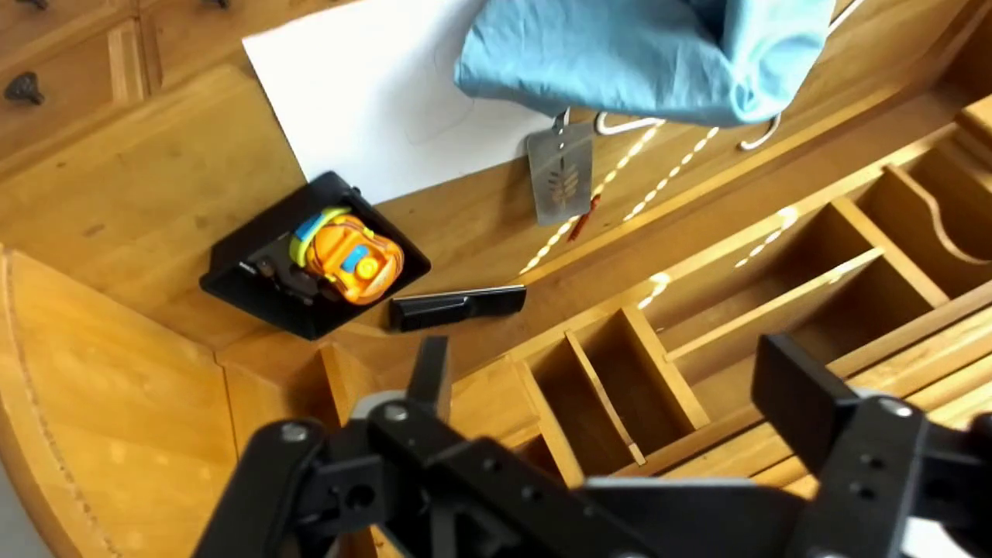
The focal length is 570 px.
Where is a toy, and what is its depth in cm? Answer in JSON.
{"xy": [339, 250], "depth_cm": 51.4}
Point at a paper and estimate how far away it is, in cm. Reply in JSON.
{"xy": [380, 121], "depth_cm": 51.9}
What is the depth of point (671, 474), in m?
0.540
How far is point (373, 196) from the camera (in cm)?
59.0
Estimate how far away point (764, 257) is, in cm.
71.6
